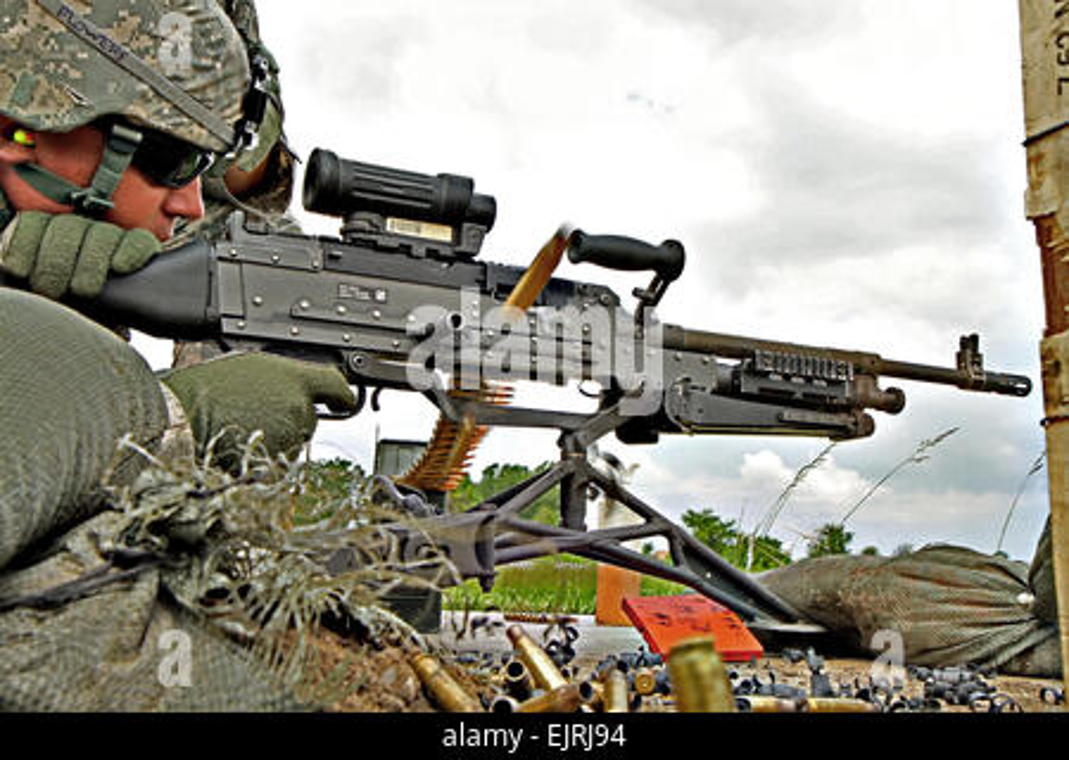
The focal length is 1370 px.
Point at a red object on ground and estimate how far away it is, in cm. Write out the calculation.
Pixel: (690, 625)
Edges: (623, 606), (763, 647)
Span in pixels = √((763 - 623)² + (647 - 606)²) = 146 px
True span ≈ 14.4 cm
Depth = focal length · true span / span in pixels = 1370 · 14.4 / 146 = 135.1 cm
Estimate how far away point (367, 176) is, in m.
1.398
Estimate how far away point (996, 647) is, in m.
1.325
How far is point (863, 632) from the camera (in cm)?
142.7
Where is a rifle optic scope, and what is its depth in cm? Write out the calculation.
Pixel: (393, 193)
Edges: (305, 179), (495, 207)
Span in pixels = √((495 - 305)² + (207 - 179)²) = 192 px
True span ≈ 19.8 cm
Depth = focal length · true span / span in pixels = 1370 · 19.8 / 192 = 141.3 cm
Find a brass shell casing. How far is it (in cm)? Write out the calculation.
Pixel: (443, 685)
Edges: (412, 656), (483, 711)
Span in pixels = √((483 - 412)² + (711 - 656)²) = 90 px
True span ≈ 5.7 cm
Depth = focal length · true span / span in pixels = 1370 · 5.7 / 90 = 86.8 cm
